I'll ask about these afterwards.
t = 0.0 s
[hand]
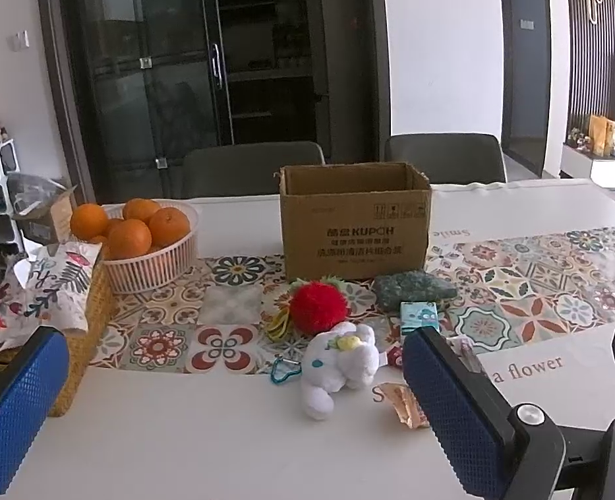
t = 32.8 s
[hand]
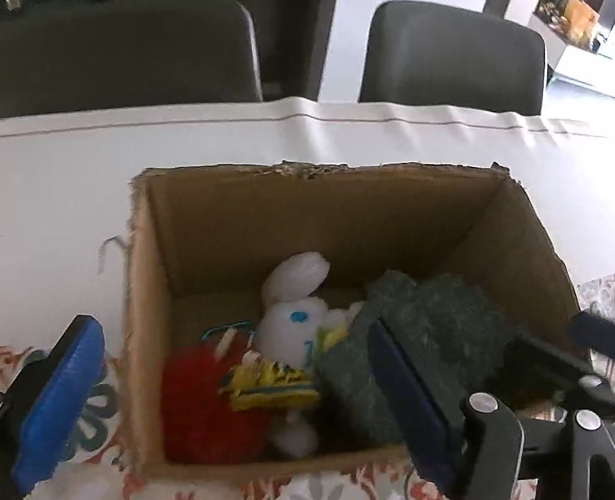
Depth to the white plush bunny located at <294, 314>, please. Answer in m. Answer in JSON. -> {"answer_m": 0.267}
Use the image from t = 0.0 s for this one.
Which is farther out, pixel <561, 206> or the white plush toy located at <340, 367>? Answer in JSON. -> {"answer": "pixel <561, 206>"}
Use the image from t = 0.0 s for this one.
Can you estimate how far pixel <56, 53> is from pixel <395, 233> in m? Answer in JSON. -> {"answer_m": 1.764}
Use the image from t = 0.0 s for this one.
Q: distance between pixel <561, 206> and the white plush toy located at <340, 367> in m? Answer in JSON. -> {"answer_m": 0.783}
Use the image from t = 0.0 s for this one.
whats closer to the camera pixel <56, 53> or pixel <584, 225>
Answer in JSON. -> {"answer": "pixel <584, 225>"}
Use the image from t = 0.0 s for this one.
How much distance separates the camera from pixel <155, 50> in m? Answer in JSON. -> {"answer_m": 1.605}
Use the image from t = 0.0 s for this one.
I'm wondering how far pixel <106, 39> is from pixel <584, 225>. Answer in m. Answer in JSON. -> {"answer_m": 1.996}
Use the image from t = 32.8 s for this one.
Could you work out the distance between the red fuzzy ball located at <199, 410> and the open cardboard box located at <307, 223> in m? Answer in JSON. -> {"answer_m": 0.129}
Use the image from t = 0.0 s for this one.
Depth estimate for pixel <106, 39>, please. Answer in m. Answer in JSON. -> {"answer_m": 1.551}
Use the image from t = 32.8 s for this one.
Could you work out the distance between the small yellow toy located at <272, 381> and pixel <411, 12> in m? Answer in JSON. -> {"answer_m": 0.521}
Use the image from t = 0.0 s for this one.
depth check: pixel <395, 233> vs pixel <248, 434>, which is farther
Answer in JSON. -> {"answer": "pixel <395, 233>"}
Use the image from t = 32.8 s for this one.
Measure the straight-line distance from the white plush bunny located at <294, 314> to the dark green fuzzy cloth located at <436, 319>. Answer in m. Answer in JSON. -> {"answer_m": 0.093}
